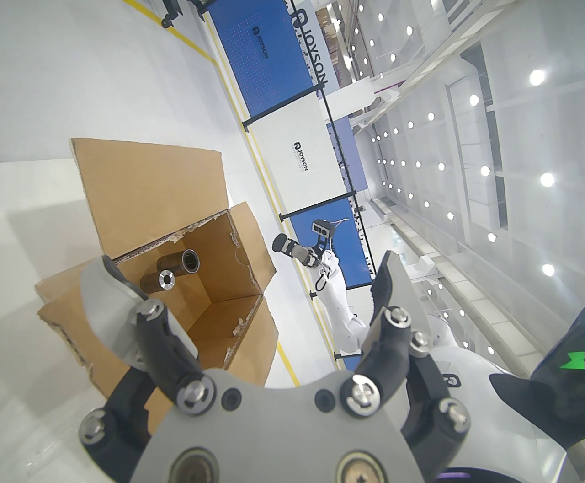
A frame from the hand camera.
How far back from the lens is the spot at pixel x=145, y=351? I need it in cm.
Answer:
7
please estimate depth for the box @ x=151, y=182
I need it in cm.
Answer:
27
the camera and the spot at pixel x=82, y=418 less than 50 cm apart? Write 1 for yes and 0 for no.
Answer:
1
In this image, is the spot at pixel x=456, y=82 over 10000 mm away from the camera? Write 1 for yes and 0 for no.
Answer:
0
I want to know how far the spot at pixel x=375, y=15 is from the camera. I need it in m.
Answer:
5.32
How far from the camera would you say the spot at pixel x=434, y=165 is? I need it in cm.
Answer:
611
